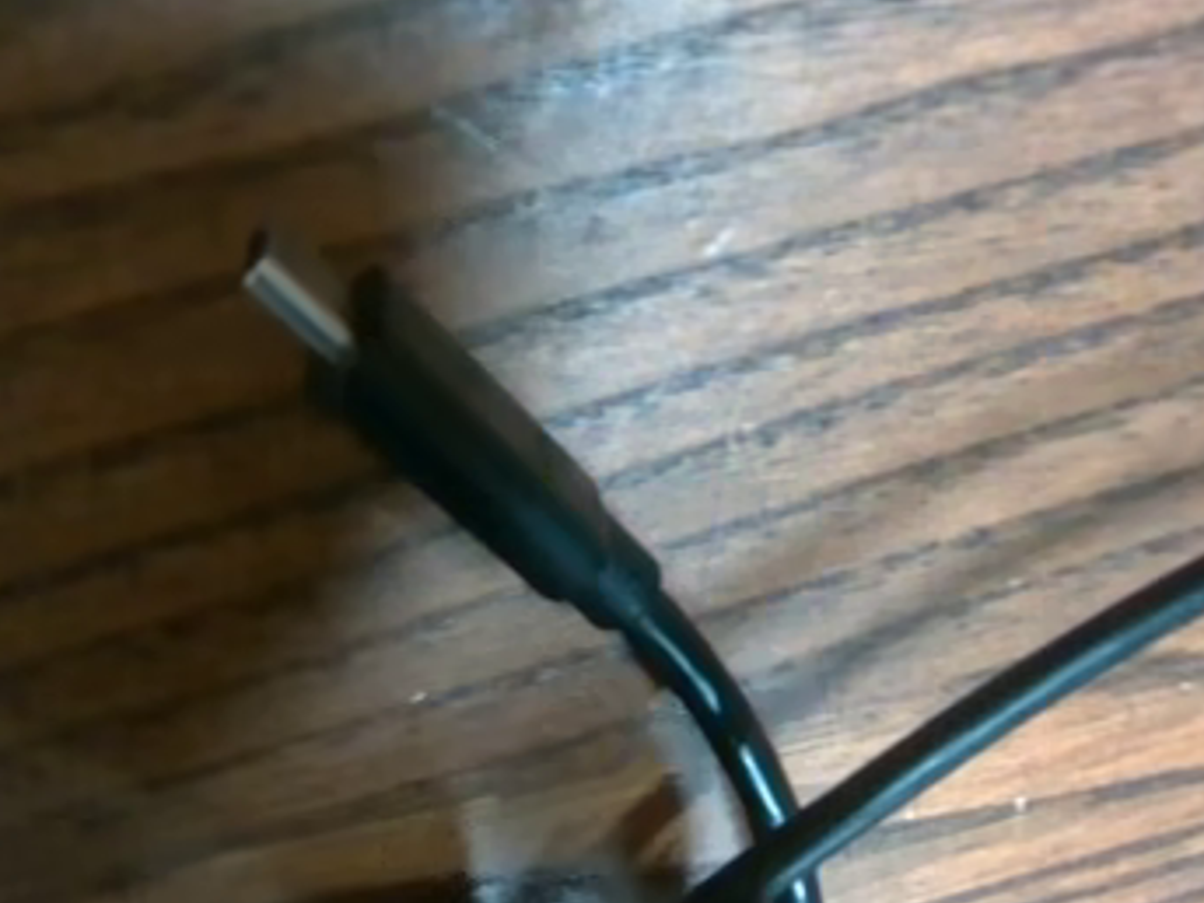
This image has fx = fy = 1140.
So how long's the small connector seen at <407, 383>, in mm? about 37 mm
